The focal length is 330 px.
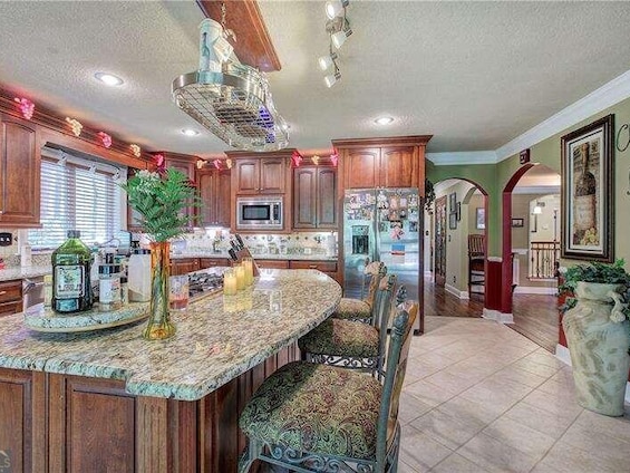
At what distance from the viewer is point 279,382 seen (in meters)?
1.26

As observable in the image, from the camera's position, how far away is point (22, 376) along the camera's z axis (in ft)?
3.33

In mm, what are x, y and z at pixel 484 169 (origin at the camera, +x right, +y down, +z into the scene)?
(2481, -994, 5037)

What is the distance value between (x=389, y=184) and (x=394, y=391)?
11.4ft

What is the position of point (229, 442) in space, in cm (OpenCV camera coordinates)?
(-31, 74, 119)

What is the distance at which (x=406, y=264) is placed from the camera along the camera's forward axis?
4.18 meters

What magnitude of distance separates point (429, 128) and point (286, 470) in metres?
3.58

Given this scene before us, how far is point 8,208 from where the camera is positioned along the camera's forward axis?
2.84 metres

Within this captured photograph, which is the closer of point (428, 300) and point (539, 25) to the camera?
point (539, 25)

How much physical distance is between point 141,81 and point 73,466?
2.64 metres

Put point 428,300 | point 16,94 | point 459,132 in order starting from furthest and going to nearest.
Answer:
point 428,300
point 459,132
point 16,94

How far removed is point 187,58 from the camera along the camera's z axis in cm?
229

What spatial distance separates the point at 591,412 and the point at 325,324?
206 cm

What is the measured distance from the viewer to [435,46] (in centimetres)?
218

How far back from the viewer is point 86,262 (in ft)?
3.93

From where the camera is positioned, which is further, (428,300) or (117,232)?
(428,300)

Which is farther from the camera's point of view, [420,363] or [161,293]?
[420,363]

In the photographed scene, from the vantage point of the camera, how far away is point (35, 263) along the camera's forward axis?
11.2ft

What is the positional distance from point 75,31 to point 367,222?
327 centimetres

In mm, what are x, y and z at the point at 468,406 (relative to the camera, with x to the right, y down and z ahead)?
(1100, 1221, 2455)

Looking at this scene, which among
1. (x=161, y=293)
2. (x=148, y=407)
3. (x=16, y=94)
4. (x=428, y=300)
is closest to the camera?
(x=148, y=407)

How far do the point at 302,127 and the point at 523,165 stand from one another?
2.78 m

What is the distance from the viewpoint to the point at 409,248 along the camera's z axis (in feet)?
13.7
